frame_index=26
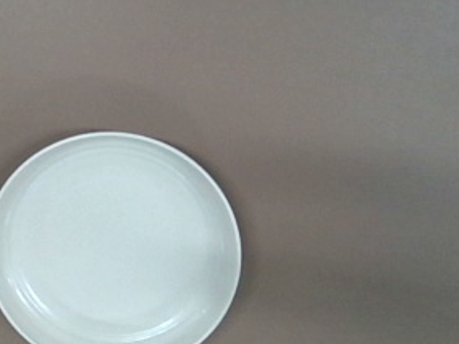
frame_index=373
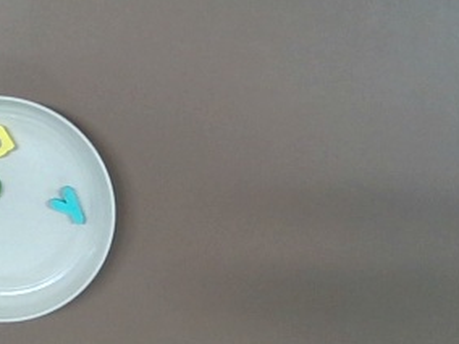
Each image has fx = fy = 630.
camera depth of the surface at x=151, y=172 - 21.5 inches
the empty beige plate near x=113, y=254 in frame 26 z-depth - 19.5 inches
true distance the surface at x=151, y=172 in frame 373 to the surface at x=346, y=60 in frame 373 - 7.5 inches
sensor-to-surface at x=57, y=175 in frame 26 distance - 18.6 inches
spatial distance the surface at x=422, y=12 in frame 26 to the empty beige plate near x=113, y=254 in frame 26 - 11.6 inches
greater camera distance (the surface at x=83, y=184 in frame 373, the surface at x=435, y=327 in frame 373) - The surface at x=435, y=327 in frame 373
